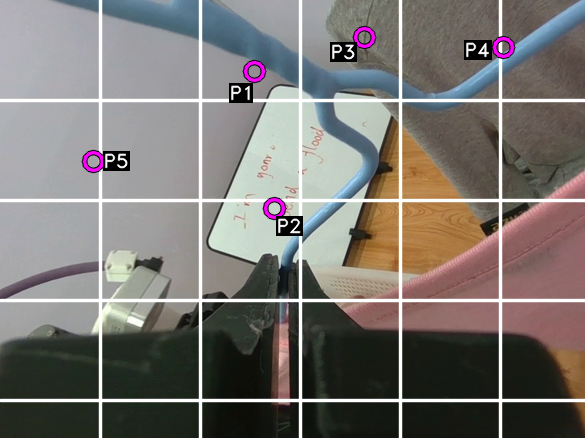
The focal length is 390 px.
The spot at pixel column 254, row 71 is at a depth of 941 millimetres.
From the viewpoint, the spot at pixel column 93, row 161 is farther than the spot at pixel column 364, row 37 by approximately 424 millimetres.
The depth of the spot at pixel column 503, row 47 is 332 millimetres.
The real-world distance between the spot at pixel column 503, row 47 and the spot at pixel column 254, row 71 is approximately 698 millimetres.
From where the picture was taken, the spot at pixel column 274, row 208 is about 806 millimetres away.
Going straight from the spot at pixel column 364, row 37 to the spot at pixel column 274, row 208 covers 491 millimetres.
